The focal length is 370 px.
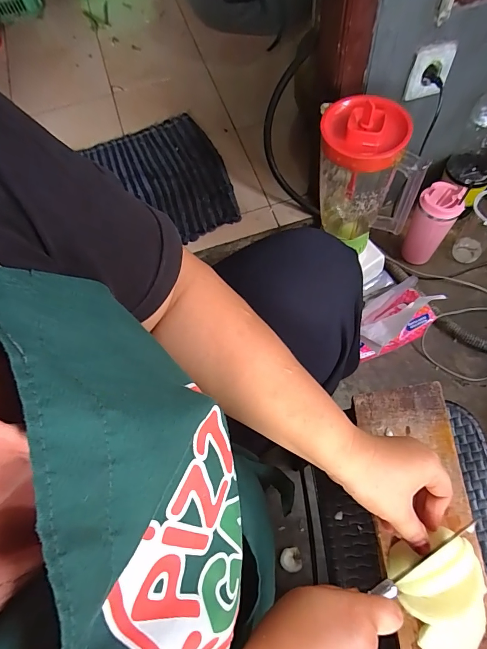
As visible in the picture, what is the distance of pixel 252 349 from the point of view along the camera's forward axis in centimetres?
30.0

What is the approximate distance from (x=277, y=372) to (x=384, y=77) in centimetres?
64.1

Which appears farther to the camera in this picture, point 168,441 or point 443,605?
point 443,605

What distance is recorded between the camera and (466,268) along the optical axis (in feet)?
2.69

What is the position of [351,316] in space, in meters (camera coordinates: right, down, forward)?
(0.112, -0.004, 0.365)

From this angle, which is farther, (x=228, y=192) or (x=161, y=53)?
(x=161, y=53)

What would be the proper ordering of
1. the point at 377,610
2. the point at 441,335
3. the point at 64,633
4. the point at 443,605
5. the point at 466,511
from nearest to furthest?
the point at 64,633
the point at 377,610
the point at 443,605
the point at 466,511
the point at 441,335

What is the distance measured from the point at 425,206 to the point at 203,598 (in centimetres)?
75.8

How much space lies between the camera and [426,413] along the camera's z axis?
1.239ft

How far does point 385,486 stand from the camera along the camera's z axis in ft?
0.90

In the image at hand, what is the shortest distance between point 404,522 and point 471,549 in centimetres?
9.3

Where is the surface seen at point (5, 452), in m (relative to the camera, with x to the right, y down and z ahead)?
(-0.081, 0.046, 0.131)

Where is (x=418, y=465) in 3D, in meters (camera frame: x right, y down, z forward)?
(0.149, 0.121, 0.284)

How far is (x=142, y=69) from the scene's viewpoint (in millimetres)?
1208

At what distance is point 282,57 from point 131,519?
1355mm

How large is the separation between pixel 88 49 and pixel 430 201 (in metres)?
1.20

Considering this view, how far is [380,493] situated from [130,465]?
8.85 inches

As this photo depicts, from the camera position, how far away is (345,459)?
279mm

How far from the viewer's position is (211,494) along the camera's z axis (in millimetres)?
204

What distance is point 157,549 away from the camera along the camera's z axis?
6.85 inches

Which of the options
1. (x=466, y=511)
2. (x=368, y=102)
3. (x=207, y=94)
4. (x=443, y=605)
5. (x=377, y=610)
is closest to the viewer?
(x=377, y=610)

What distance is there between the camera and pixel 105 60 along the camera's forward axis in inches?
50.30

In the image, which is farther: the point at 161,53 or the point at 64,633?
the point at 161,53
